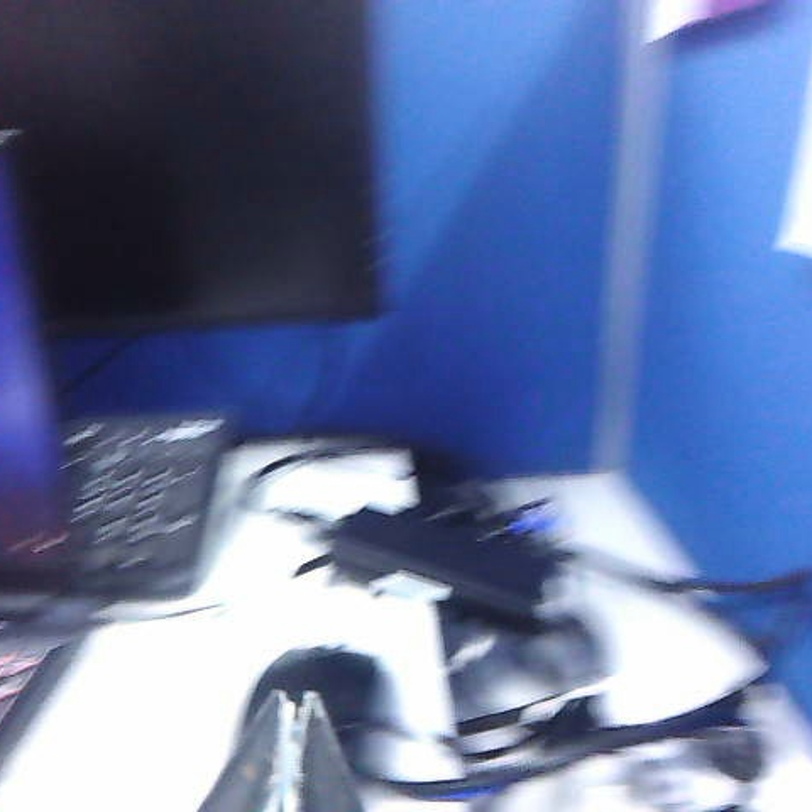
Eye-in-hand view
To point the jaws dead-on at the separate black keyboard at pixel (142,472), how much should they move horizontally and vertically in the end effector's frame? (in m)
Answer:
Go 0.144m to the left and 0.221m down.
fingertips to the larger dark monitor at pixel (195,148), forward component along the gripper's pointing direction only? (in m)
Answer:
The larger dark monitor at pixel (195,148): 0.402m.
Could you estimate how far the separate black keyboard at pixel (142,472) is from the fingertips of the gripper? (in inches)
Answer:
approx 17.0in
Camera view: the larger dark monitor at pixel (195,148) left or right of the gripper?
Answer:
From what I can see, left.
